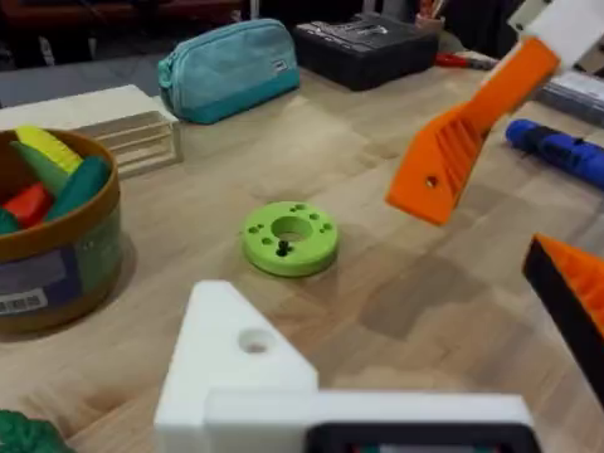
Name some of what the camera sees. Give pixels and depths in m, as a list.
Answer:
- round brown-orange bucket (5, 239): 0.271 m
- small dark-green toy vegetable (28, 433): 0.251 m

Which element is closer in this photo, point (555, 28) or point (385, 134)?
point (555, 28)

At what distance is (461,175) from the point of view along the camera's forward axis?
0.282 metres

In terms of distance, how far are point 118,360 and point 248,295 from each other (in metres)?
0.107

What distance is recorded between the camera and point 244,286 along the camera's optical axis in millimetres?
385

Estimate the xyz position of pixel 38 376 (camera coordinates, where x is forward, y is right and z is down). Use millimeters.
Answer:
(307, -174, 99)

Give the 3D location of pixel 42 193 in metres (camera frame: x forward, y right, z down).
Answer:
(0.356, -0.198, -0.025)

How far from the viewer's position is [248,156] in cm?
55.2

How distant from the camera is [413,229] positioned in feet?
1.533

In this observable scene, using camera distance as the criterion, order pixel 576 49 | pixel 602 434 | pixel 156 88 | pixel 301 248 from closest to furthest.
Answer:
pixel 576 49 < pixel 602 434 < pixel 301 248 < pixel 156 88

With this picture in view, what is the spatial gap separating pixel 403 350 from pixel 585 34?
0.236 m

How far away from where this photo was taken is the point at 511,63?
25.5 cm

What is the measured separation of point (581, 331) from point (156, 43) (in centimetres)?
166.6

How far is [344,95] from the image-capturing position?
2.361ft

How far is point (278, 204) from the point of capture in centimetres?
44.8

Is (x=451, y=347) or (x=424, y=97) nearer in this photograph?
(x=451, y=347)

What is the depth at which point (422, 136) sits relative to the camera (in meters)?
0.284

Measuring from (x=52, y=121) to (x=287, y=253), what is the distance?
283mm
